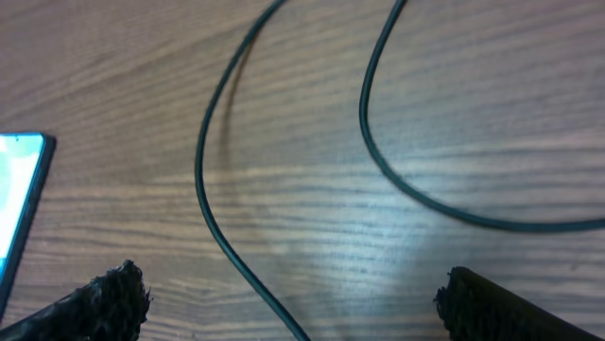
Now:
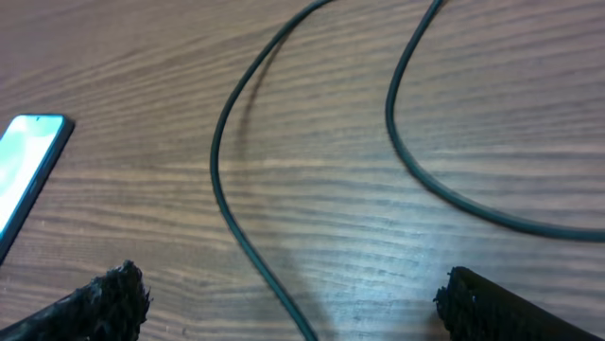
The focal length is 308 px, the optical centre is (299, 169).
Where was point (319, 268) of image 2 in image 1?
[307, 271]
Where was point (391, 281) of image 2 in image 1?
[373, 280]
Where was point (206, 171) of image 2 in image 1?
[194, 184]
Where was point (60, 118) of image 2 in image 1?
[39, 137]
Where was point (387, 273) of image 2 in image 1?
[368, 272]
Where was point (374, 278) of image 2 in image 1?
[357, 277]
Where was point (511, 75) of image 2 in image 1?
[478, 70]
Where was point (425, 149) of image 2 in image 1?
[399, 151]
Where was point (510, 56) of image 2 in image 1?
[477, 49]
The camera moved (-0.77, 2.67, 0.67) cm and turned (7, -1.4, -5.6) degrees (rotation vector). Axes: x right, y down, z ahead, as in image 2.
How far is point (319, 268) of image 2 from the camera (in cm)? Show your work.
Same point in image 1: (307, 271)
Lens distortion: small
Corrected for the turn = (307, 271) rotated by (-7, 1.4, 5.6) degrees = (303, 315)
Disparity in y = 315 - 268 = 47 px
Pixels from centre = 315 - 169 = 146 px
Depth = (focal length * move down - pixels from centre * move ahead) / disparity = (308 * 2.67 - 146 * 0.67) / 47 = (822.36 - 97.82) / 47 = 724.54 / 47 = 15.4 cm
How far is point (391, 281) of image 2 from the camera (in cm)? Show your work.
Same point in image 1: (373, 280)
Lens distortion: small
Corrected for the turn = (373, 280) rotated by (-7, 1.4, 5.6) degrees = (372, 333)
Disparity in y = 333 - 281 = 52 px
Pixels from centre = 333 - 169 = 164 px
Depth = (focal length * move down - pixels from centre * move ahead) / disparity = (308 * 2.67 - 164 * 0.67) / 52 = (822.36 - 109.88) / 52 = 712.48 / 52 = 13.7 cm
